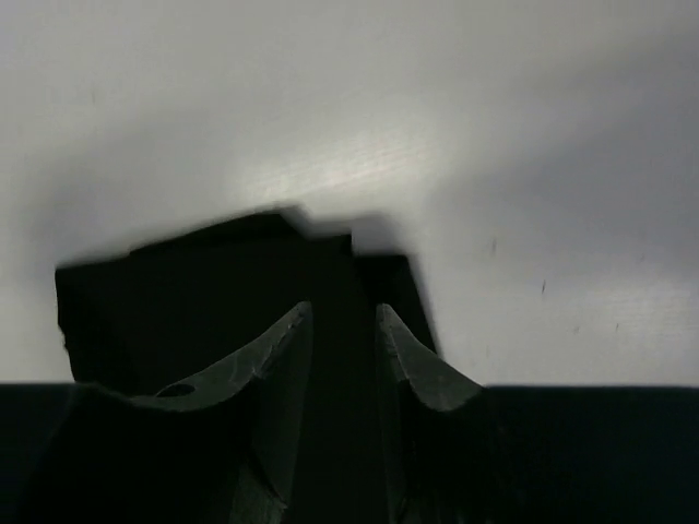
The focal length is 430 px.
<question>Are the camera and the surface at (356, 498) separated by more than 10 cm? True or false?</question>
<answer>true</answer>
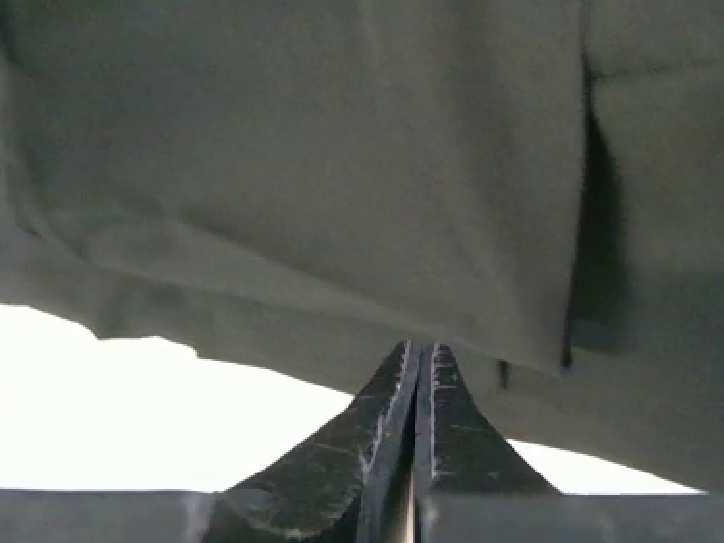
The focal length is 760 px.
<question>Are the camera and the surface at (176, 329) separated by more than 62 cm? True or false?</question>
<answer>false</answer>
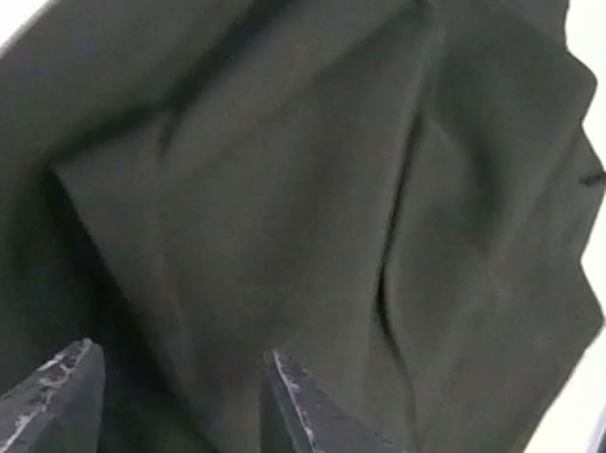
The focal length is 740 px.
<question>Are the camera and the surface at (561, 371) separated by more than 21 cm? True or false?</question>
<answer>true</answer>
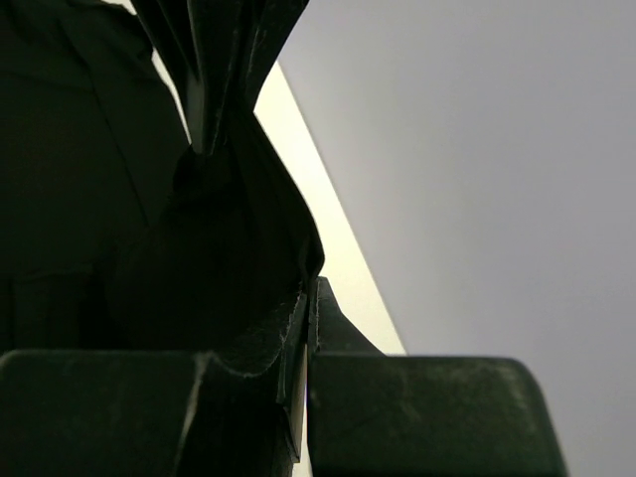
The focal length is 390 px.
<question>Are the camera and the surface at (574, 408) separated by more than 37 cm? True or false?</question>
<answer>true</answer>
